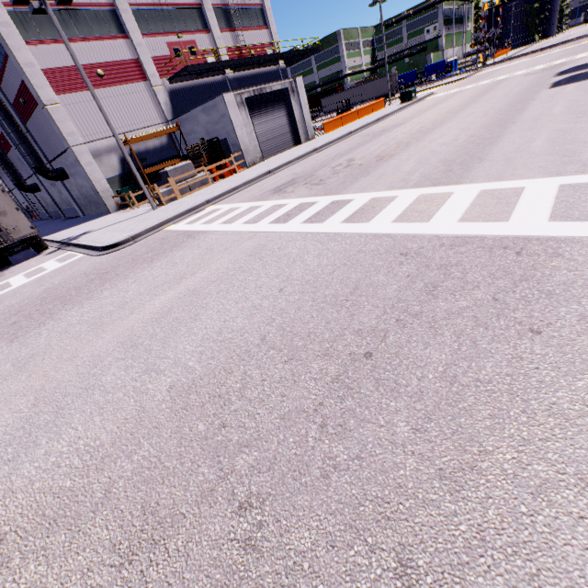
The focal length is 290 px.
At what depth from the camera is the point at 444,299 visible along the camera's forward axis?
13.4 feet

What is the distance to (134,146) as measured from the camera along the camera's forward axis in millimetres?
23719

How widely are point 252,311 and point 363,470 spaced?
3270 millimetres

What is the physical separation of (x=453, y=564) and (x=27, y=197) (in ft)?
190

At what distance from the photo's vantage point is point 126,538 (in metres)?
2.63

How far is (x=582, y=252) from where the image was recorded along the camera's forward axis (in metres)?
4.09

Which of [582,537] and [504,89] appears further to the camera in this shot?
[504,89]

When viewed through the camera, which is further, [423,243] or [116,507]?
[423,243]

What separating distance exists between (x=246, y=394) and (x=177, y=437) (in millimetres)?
898

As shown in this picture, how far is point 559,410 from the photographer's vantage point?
2504 millimetres

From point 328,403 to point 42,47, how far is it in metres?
28.6

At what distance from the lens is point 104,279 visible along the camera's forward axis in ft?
31.3

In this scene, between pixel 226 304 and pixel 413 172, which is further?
pixel 413 172

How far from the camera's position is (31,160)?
23.1 metres

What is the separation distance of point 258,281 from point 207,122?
21.6 meters

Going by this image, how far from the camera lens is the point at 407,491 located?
2.32 metres

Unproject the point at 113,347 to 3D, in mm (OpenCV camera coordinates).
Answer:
(-3445, 1025, 5609)

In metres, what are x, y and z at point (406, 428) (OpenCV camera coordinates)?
(1.05, 1.26, 2.74)

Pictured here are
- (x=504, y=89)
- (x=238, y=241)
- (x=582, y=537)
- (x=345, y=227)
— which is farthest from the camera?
(x=504, y=89)

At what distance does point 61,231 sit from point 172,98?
47.2ft

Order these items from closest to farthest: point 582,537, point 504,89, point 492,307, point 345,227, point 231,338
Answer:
point 582,537 < point 492,307 < point 231,338 < point 345,227 < point 504,89

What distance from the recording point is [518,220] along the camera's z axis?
5281mm

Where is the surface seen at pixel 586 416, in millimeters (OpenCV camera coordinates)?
(2395, 1004, 2406)
